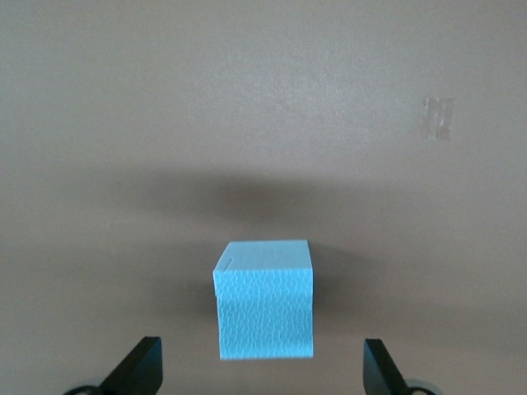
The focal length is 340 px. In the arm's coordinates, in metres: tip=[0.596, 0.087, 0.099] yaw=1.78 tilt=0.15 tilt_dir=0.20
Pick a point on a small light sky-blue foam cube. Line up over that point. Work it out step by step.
Small light sky-blue foam cube: at (262, 277)
Where the gripper would land: (268, 300)
Error right in the picture ≈ -0.003 m
Error up in the picture ≈ 0.015 m
Picture right, in the arm's axes = (cos(yaw), sin(yaw)) = (cos(1.78), sin(1.78)) = (-0.208, 0.978)
Picture up, in the arm's axes = (-sin(yaw), cos(yaw)) = (-0.978, -0.208)
Move = error right × picture right + error up × picture up = -0.003 × (-0.208, 0.978) + 0.015 × (-0.978, -0.208) = (-0.014, -0.006) m
Goal = tip + move = (0.596, 0.087) + (-0.014, -0.006) = (0.582, 0.081) m
Distance to move = √((-0.014)² + (-0.006)²) = 0.015 m
Lined up to begin with (within 0.02 m)? 0.015 < 0.02, so yes
